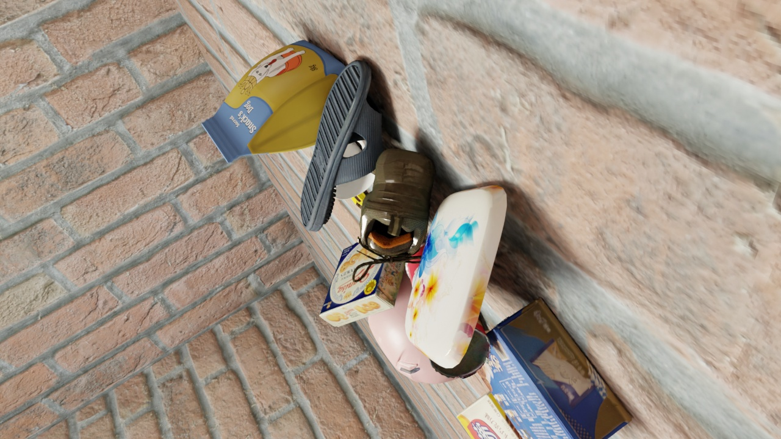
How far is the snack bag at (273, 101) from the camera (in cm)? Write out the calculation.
Opposite edges: (323, 50), (227, 162)
Real size across the view ≈ 21.7 cm
Size in pixels = √((323 - 227)² + (162 - 50)²) = 148 px
Focal length ≈ 560 px
Distance = focal length × real size / size in pixels = 560 × 21.7 / 148 = 82.1 cm
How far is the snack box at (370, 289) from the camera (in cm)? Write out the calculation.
Opposite edges: (361, 246), (332, 325)
Real size across the view ≈ 13.9 cm
Size in pixels = √((361 - 332)² + (325 - 246)²) = 84 px
Distance = focal length × real size / size in pixels = 560 × 13.9 / 84 = 92.7 cm
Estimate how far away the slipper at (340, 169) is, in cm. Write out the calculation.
Opposite edges: (359, 60), (316, 231)
Real size across the view ≈ 24.1 cm
Size in pixels = √((359 - 316)² + (231 - 60)²) = 176 px
Distance = focal length × real size / size in pixels = 560 × 24.1 / 176 = 76.7 cm
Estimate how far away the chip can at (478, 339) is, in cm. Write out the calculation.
Opposite edges: (418, 264), (447, 378)
Real size across the view ≈ 15.0 cm
Size in pixels = √((447 - 418)² + (378 - 264)²) = 118 px
Distance = focal length × real size / size in pixels = 560 × 15.0 / 118 = 71.2 cm
